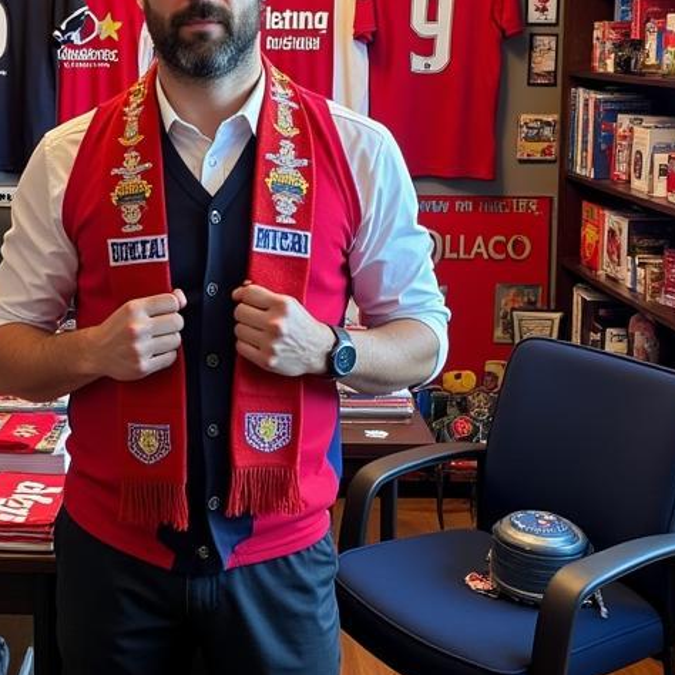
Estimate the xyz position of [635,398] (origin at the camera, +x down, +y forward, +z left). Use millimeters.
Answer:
(115, 2497, -593)

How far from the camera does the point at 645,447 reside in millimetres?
2453

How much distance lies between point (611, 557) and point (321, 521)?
663 millimetres

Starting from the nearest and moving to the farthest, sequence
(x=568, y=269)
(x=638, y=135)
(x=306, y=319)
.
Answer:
(x=306, y=319) → (x=638, y=135) → (x=568, y=269)

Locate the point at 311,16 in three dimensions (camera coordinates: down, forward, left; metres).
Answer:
(-1.15, 4.16, 0.09)

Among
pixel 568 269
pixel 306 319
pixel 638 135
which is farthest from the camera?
pixel 568 269

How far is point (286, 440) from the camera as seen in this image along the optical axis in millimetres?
1650

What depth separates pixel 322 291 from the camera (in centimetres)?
172

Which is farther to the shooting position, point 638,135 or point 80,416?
point 638,135

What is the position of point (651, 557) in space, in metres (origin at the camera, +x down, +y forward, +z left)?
(0.38, 2.24, -0.55)

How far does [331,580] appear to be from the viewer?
71.1 inches

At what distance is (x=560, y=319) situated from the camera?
4.40 meters

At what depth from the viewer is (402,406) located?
2801 mm

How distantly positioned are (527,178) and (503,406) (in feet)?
6.28

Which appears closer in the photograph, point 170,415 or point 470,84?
point 170,415

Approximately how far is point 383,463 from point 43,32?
230 centimetres

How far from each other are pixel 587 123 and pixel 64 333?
2857 mm

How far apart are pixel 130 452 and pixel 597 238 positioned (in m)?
2.82

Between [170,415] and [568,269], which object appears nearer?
[170,415]

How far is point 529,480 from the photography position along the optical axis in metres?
2.68

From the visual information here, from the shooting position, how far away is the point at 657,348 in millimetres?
3813

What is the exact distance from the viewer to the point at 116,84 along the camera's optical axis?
13.7ft

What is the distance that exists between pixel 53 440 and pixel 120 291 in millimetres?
800
